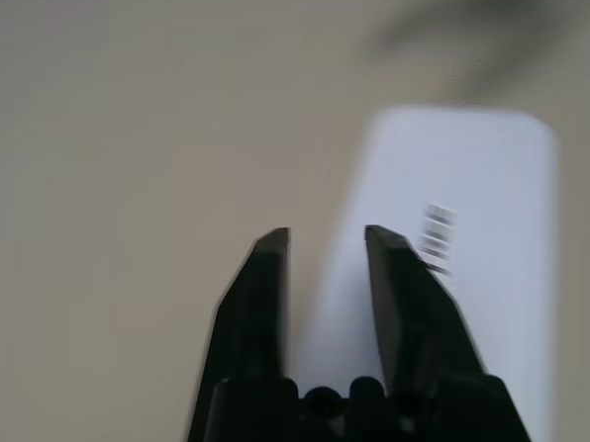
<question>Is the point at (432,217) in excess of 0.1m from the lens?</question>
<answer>yes</answer>
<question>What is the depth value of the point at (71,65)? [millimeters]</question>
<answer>367</answer>
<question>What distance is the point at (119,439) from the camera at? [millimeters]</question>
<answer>169</answer>
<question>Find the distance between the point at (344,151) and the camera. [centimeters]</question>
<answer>22.9</answer>
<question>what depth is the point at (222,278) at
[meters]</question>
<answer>0.201</answer>
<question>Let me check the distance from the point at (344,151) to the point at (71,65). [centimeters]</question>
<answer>29.5</answer>
